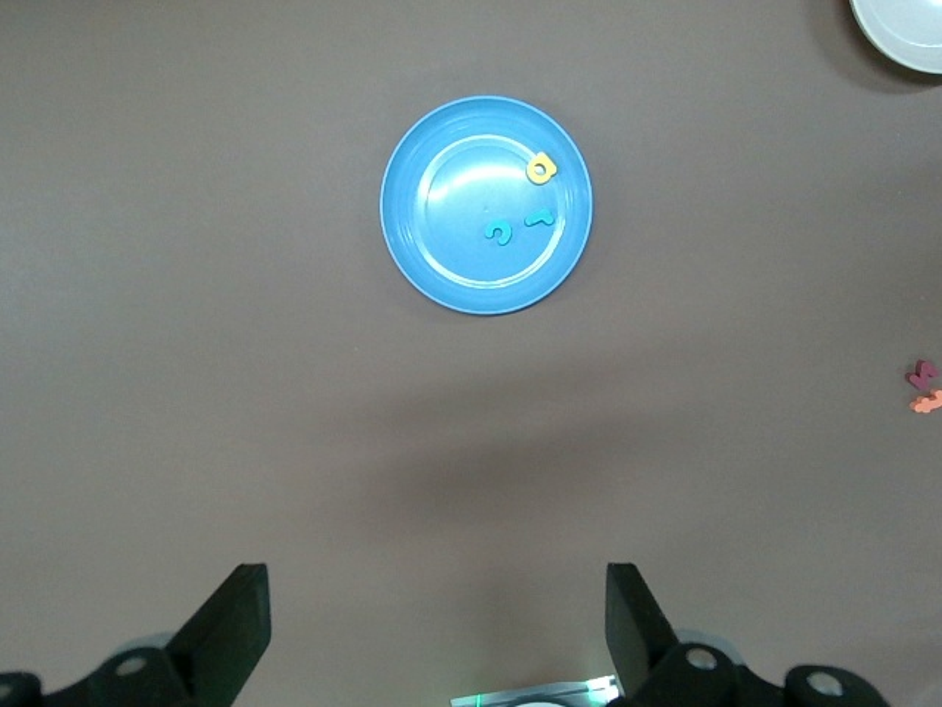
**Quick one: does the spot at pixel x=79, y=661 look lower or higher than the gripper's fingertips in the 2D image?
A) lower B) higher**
A)

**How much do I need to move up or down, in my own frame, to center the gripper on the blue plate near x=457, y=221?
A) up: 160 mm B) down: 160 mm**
A)

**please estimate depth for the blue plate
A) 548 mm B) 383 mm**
A)

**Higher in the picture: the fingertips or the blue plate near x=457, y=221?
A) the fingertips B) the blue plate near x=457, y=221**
B)

